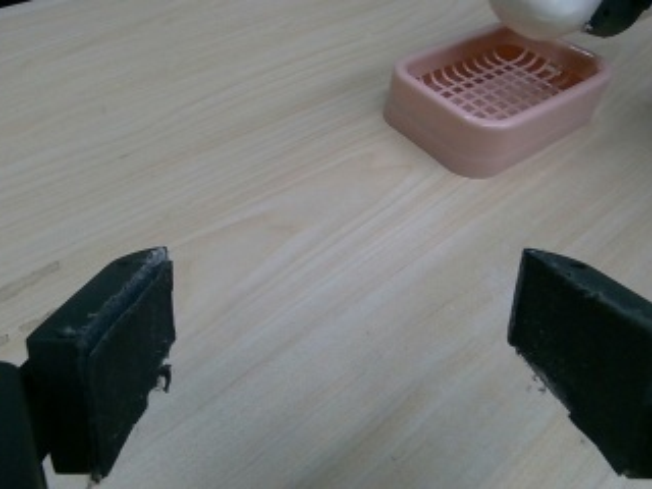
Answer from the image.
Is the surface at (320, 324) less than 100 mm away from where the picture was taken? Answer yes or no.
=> No
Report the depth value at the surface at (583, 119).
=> Around 281 mm.
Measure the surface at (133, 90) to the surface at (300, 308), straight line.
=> Best guess: 203 mm.
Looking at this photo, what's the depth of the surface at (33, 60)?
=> 312 mm, roughly.
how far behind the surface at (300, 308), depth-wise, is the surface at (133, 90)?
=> Roughly 97 mm.
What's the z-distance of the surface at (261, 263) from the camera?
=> It's about 210 mm away.
